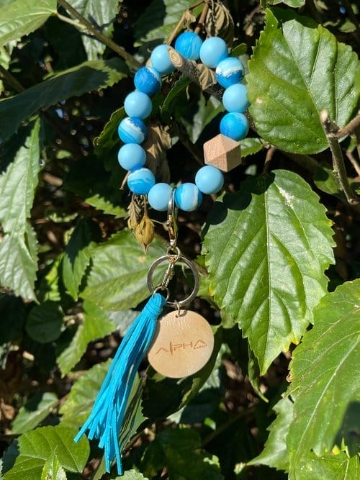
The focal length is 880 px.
In this picture, how far from the camera is the metal key ring, in millimetres? A rough figure will do. Answer in JSON. Answer: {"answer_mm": 468}
How much distance separates the camera from the blue tassel, in millimetres? A rough figure will do. Answer in JSON. Answer: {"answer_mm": 469}
Find the distance between the beaded bracelet at column 213, row 147 and the blue tassel at column 122, row 383. In millimetres, please. A rough figure will do. Answer in JSON. Answer: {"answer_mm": 135}
For this image, determine the depth of the wooden disc charm. In millimetres, please. A rough figure will do. Answer in JSON. Answer: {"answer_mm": 460}
depth of the wooden hexagonal bead at column 222, row 152
In millimetres, please. A rough figure will do. Answer in JSON. Answer: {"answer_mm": 437}
Work out how far the blue bead at column 230, row 72 is from the camera's viewpoint. In millimetres, please. A rough figure will do. Answer in JSON. Answer: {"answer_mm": 445}
Give me the direct distance from the wooden disc charm at column 181, row 344 to the metal key ring at column 158, row 287. In millimetres, please. A rough figure will do. Answer in JSON. Answer: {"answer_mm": 33}
Where along the depth axis is the beaded bracelet, counting from the camera, in millimetres? A rough figure will do. Answer in JSON. Answer: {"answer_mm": 443}
